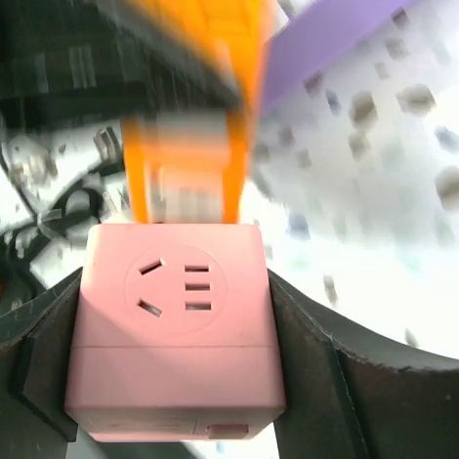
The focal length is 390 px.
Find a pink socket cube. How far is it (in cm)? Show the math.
Position in the image: (175, 355)
Edge pixels: (74, 333), (275, 333)
Size in the image = 275 − 74 = 201 px
True size ≈ 5.7 cm
Distance from the camera = focal length × true size / size in the image = 390 × 5.7 / 201 = 11.1 cm
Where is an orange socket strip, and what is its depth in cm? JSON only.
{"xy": [223, 24], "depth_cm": 11.0}
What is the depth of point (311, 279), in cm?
28.2
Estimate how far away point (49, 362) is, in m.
0.092
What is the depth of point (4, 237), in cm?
49.4
